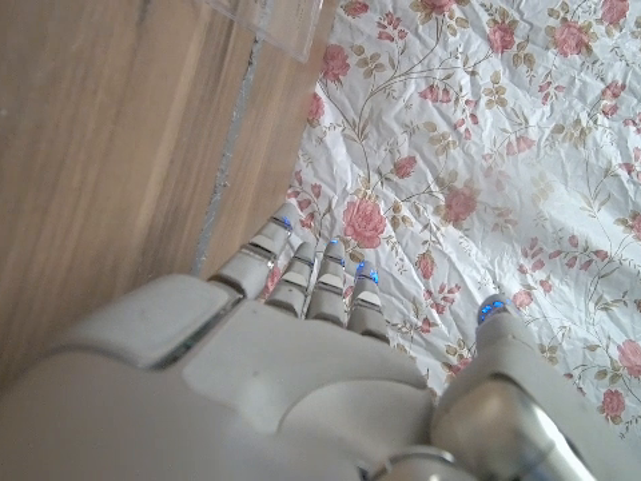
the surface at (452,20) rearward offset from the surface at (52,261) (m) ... 0.38
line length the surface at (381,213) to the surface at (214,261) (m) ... 0.32
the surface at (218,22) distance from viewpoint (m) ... 0.21
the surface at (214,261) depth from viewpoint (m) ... 0.30
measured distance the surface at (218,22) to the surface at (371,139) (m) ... 0.37
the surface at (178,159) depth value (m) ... 0.21
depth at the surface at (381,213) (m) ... 0.53
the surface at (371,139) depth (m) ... 0.54
